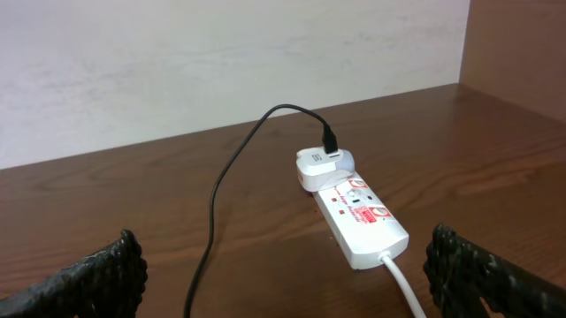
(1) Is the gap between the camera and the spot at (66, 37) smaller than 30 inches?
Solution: Yep
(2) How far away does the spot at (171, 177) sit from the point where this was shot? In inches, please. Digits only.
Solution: 18.6
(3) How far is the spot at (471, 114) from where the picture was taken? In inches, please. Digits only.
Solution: 20.9
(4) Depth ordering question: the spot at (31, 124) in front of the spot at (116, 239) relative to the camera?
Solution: Nope
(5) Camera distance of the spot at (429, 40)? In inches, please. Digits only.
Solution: 24.2
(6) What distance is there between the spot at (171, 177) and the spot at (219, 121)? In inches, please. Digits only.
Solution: 7.3
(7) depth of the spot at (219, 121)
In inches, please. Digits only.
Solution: 24.1
